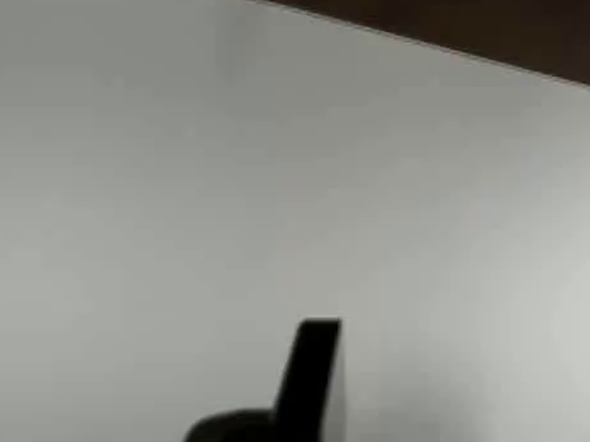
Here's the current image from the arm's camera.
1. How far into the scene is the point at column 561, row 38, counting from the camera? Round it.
143 cm
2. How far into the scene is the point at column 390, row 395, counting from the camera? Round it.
65 cm
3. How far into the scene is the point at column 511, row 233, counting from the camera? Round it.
60 cm
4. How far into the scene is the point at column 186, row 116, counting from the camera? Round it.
64 cm
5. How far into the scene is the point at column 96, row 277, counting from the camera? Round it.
69 cm
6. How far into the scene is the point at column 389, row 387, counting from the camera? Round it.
65 cm
